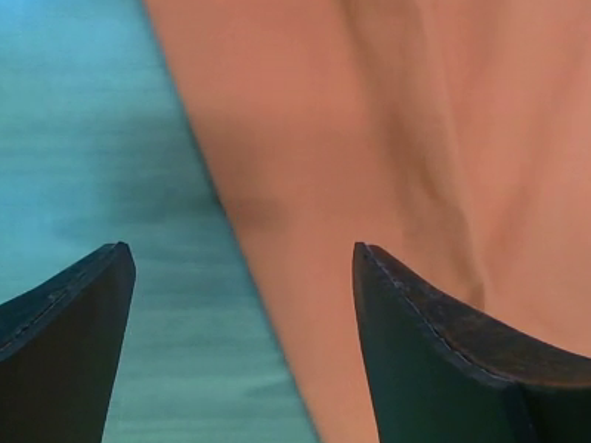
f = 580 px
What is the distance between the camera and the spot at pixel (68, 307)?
10.4 centimeters.
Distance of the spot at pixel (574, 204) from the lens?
21.9 centimeters.
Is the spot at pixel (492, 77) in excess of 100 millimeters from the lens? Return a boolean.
True
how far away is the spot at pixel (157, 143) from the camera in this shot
18.8 centimeters.
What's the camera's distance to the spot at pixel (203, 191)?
19.6 centimeters.
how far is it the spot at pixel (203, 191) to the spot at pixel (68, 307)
9.6 centimeters.
